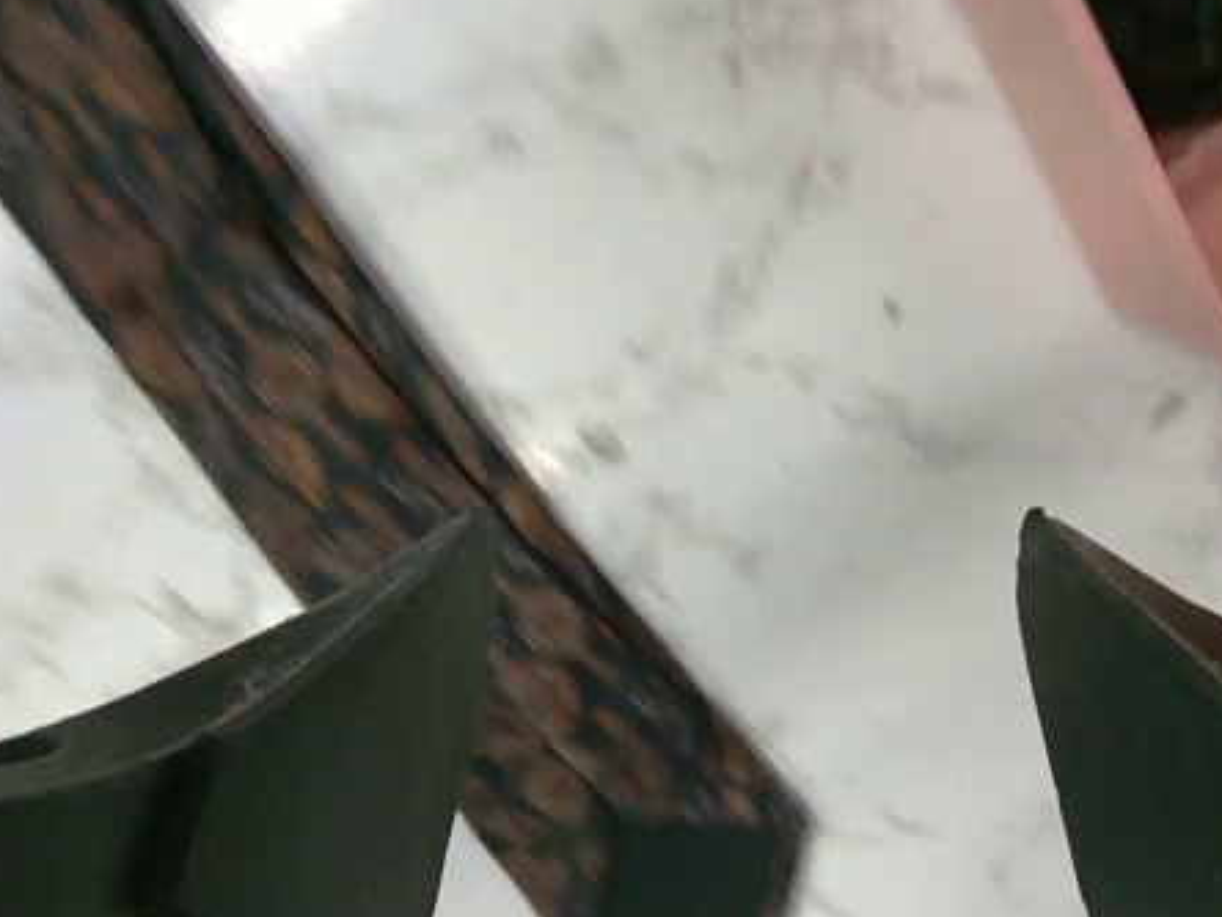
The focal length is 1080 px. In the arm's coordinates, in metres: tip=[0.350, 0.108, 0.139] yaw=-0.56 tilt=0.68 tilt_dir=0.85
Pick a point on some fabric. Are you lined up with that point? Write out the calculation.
Fabric: at (623, 802)
Where the gripper would land if lowered vertically: (693, 384)
Offset right in the image: about -0.021 m
Offset up in the image: about -0.116 m
Image right, in the arm's axes = (cos(yaw), sin(yaw)) = (cos(-0.56), sin(-0.56)) = (0.847, -0.531)
Image up, in the arm's axes = (-sin(yaw), cos(yaw)) = (0.531, 0.847)
Move = offset right * image right + offset up * image up = -0.021 * (0.847, -0.531) + (-0.116) * (0.531, 0.847) = (-0.079, -0.087) m
New position = tip + move = (0.350, 0.108) + (-0.079, -0.087) = (0.271, 0.021) m
Length of the move = sqrt((-0.079)^2 + (-0.087)^2) = 0.118 m
Lined up (within 0.02 m)? 0.118 >= 0.02, so no
